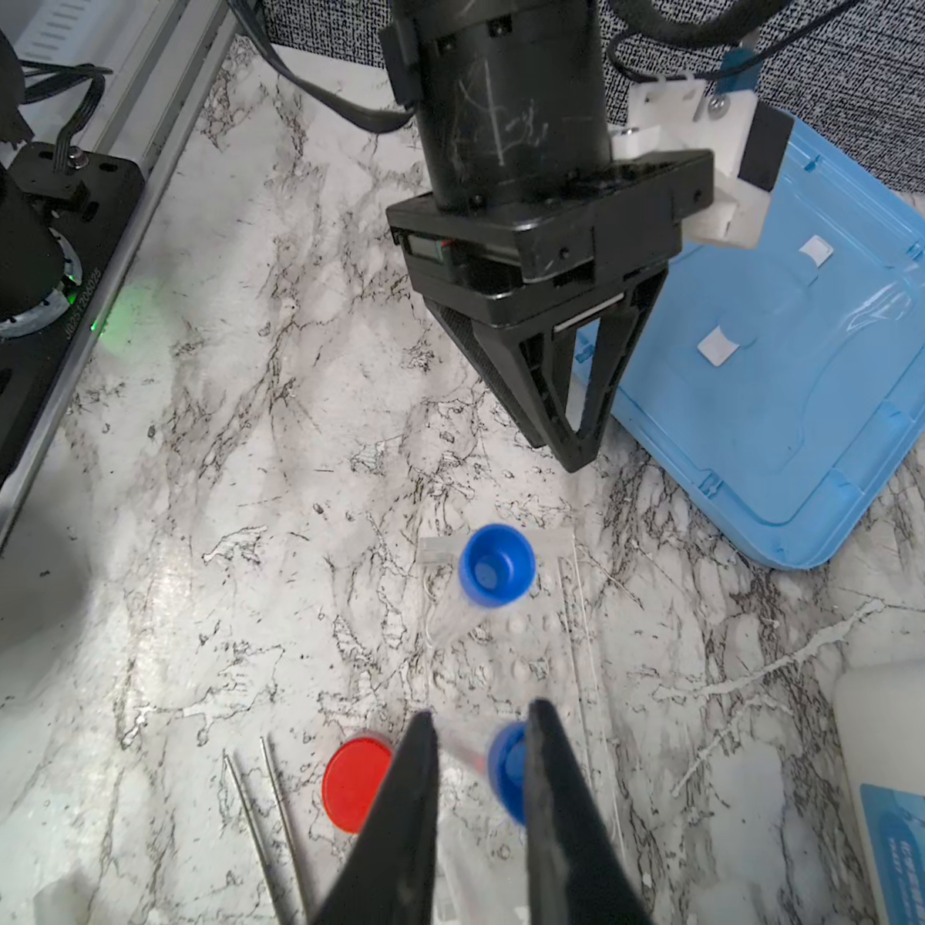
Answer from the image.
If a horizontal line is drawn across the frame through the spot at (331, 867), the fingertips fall above it.
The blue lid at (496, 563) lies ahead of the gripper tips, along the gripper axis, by 2.8 cm.
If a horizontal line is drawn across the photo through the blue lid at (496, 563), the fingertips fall below it.
